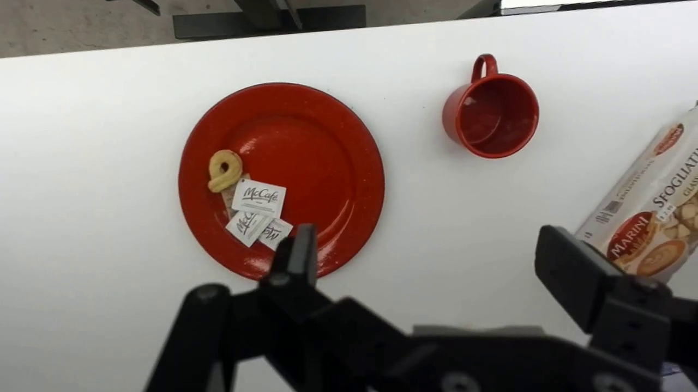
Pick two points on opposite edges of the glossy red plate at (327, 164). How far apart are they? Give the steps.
Actual size ≈ 25.9 cm
Opposite edges: (178, 186), (384, 174)
Apparent size = sqrt((384 - 178)^2 + (186 - 174)^2) = 206 px
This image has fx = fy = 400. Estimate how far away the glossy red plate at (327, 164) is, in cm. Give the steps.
Distance = focal length * actual size / apparent size = 400 * 25.9 / 206 = 50.3 cm
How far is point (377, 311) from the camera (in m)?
0.56
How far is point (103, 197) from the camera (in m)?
0.53
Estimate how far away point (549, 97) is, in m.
0.51
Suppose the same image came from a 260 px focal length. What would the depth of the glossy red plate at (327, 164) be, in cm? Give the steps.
Distance = focal length * actual size / apparent size = 260 * 25.9 / 206 = 32.7 cm
